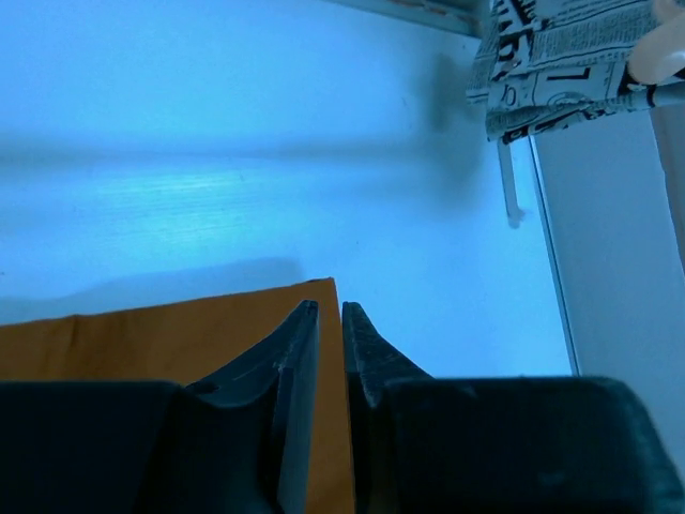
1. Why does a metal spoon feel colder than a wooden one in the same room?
Metal conducts heat away from your hand faster than wood does.
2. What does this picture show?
A dark two-jawed gripper is over a brown piece of material on a pale, blue-lit surface, with a newspaper-print item at the upper right.
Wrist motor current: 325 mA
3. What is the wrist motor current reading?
325 mA
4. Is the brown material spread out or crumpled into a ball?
It is spread out mostly flat.
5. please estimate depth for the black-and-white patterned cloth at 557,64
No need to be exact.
422 millimetres
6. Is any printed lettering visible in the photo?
Yes, there is.
